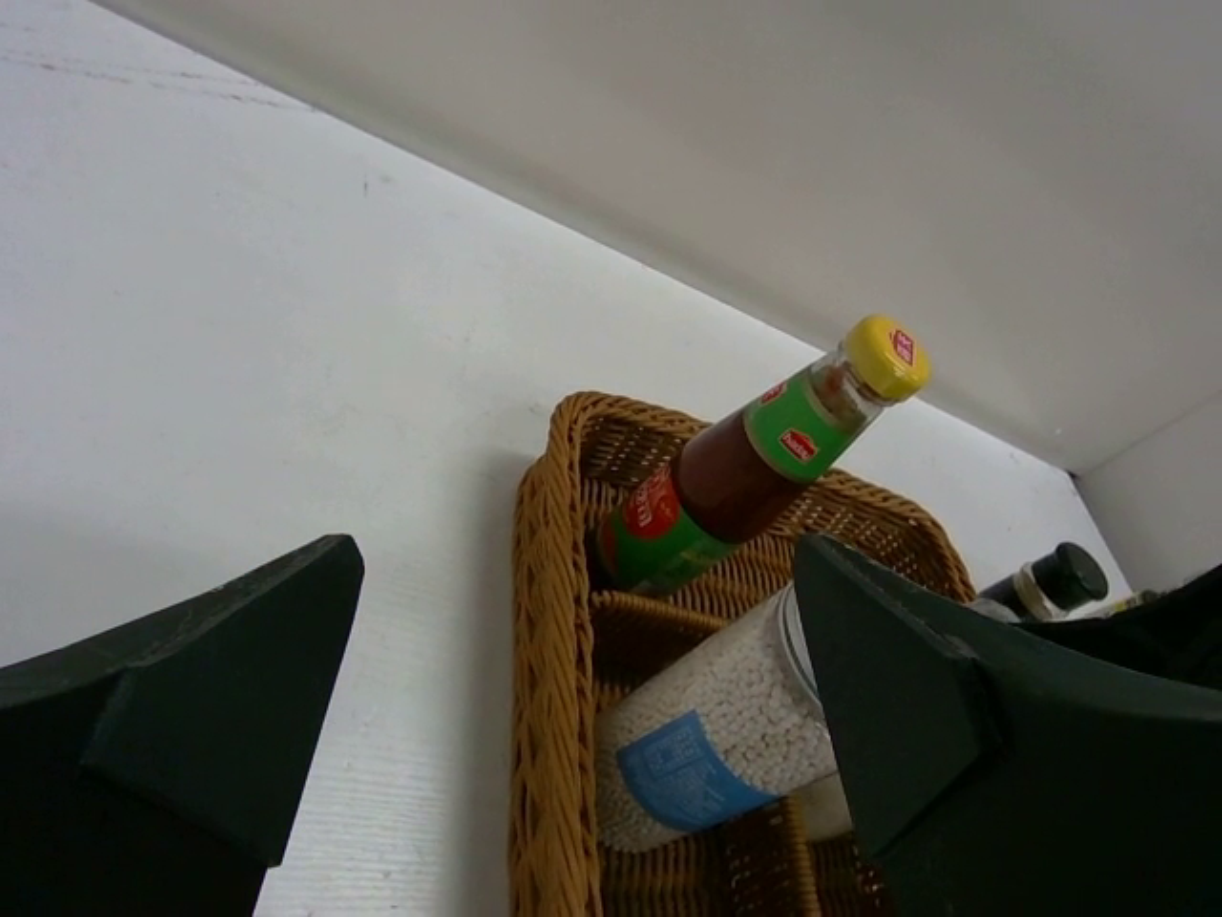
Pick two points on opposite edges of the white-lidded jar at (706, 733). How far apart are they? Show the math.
Actual span ~ 5.4 cm
Opposite edges: (673, 665), (743, 810)
Apparent span = sqrt((743 - 673)**2 + (810 - 665)**2) = 161 px
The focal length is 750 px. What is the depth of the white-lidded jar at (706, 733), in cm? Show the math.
Depth = focal length * actual span / apparent span = 750 * 5.4 / 161 = 25.2 cm
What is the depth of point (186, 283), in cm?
37.0
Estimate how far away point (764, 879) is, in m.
0.301
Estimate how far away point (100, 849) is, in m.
0.075
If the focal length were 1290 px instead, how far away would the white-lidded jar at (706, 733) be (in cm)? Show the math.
Depth = focal length * actual span / apparent span = 1290 * 5.4 / 161 = 43.3 cm
